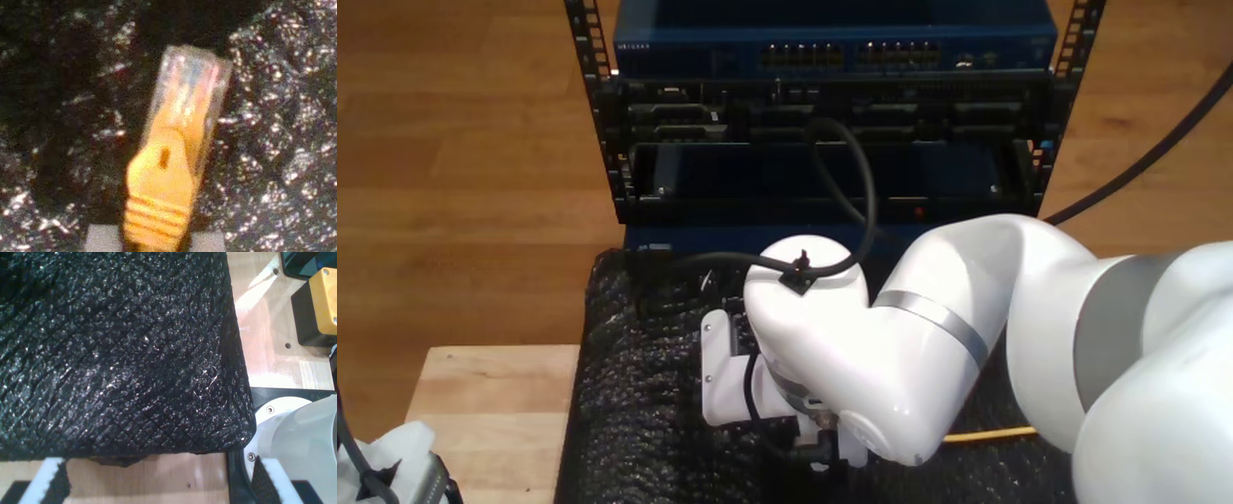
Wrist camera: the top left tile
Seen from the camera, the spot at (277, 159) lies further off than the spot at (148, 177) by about 2.3cm.
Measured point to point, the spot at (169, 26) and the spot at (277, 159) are 4.0cm apart.
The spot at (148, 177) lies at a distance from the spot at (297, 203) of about 4.5cm.
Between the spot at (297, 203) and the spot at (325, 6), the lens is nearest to the spot at (325, 6).
